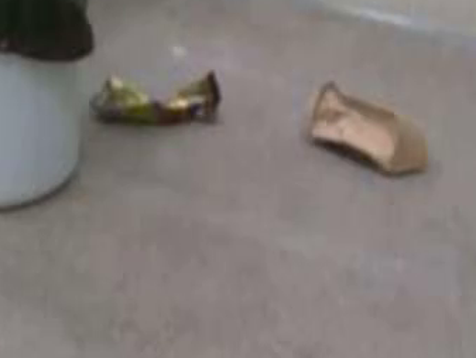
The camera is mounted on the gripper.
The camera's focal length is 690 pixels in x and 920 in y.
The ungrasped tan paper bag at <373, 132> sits 104.3 centimetres from the camera.
